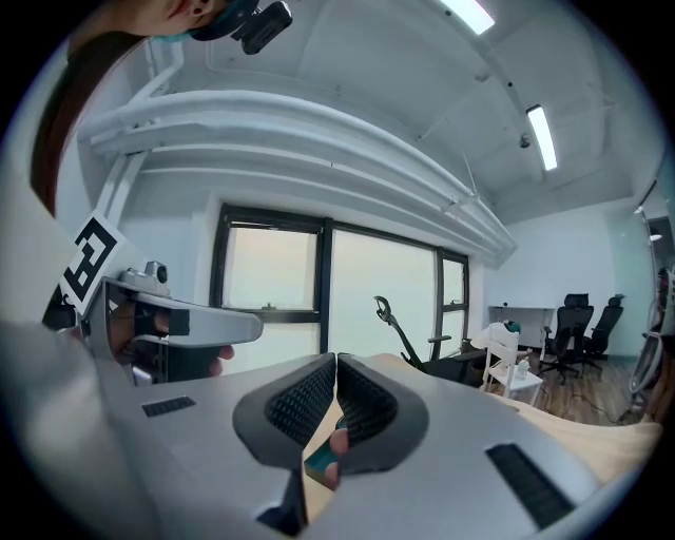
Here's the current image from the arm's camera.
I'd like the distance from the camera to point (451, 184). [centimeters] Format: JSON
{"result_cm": 104}
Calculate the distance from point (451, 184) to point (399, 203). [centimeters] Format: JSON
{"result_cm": 52}
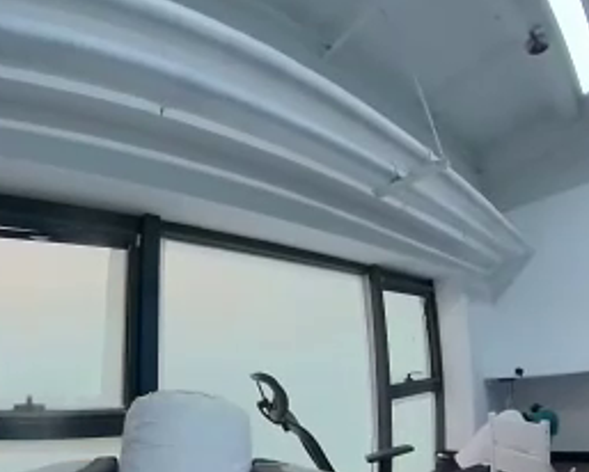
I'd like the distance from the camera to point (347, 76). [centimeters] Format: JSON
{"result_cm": 246}
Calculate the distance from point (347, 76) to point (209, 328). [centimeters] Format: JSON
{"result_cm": 198}
